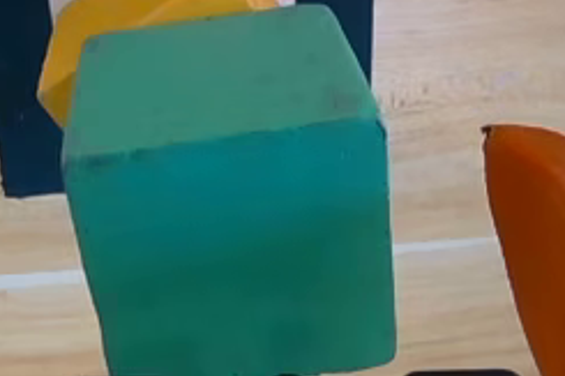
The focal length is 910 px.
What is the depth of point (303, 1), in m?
0.231
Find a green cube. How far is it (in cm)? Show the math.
Position in the image: (227, 144)
Endpoints: (75, 221), (386, 179)
Size in pixels = sqrt((386 - 75)**2 + (221 - 179)**2) = 314 px
True size ~ 4.0 cm
Depth = focal length * true size / size in pixels = 910 * 4.0 / 314 = 11.6 cm
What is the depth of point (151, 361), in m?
0.126
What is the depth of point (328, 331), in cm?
12.5
